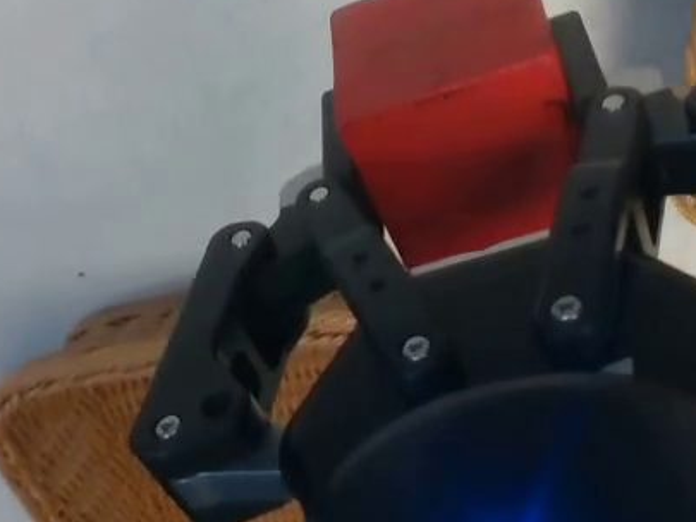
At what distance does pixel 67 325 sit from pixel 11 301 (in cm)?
3.0

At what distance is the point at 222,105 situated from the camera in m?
0.441

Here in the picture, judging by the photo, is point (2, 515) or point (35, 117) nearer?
point (35, 117)

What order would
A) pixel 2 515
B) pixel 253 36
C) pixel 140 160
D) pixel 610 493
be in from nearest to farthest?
pixel 610 493 → pixel 253 36 → pixel 140 160 → pixel 2 515

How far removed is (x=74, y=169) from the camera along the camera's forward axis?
45.8 cm

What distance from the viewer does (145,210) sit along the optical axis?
475 mm

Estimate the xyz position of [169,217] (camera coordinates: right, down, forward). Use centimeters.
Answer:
(-8.2, -2.0, 47.9)

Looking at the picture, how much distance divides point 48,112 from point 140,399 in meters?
0.168

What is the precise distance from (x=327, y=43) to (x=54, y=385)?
7.38 inches

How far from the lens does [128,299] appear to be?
51.0cm

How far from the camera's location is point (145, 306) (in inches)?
19.78

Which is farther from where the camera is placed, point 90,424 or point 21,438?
point 90,424

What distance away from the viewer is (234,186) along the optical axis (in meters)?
0.469

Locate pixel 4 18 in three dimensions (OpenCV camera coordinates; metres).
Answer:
(-0.135, -0.095, 0.409)

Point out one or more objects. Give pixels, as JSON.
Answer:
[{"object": "cube", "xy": [445, 69]}]

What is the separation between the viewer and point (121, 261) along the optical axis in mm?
494

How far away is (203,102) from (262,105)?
0.025 meters

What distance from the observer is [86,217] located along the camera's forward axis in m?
0.476
